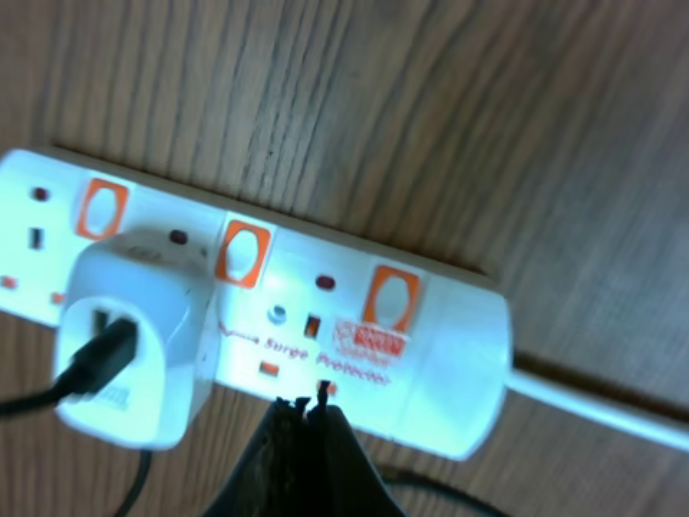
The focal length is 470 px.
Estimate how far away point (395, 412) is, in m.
0.174
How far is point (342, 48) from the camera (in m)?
0.165
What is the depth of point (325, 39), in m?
0.165
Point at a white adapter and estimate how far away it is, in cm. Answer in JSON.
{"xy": [139, 280], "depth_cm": 14.0}
